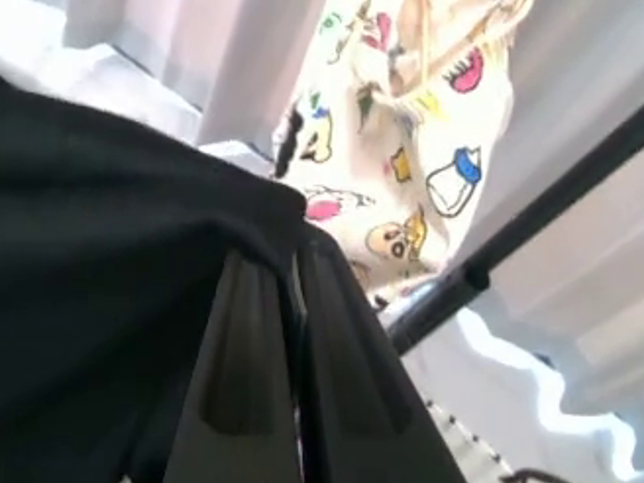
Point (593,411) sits 149 centimeters from the camera.
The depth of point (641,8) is 95 centimeters.
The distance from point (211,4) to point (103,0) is 29 centimeters.
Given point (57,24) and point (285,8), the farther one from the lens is point (57,24).
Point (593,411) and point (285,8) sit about 109 centimeters from each other.
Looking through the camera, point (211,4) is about 134 centimeters away.
